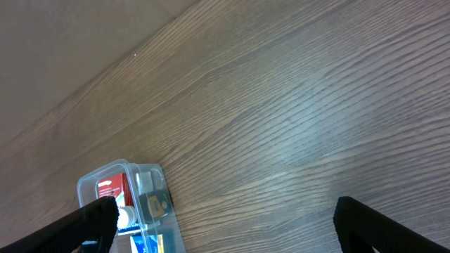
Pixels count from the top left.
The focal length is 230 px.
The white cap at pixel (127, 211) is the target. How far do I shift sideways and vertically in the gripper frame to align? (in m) In the tool frame, pointing the fingers straight at the white cap at pixel (127, 211) calls for a shift of 0.169 metres left and 0.231 metres down.
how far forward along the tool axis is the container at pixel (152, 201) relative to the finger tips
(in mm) 242 millimetres from the fingertips.
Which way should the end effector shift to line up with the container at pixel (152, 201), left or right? The container at pixel (152, 201)? left.
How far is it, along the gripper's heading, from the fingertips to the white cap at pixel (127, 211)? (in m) That'd be 0.227 metres.
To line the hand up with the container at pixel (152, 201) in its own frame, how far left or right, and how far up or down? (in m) Aligning the claw with the container at pixel (152, 201) in the tool frame takes 0.129 metres left and 0.222 metres down.
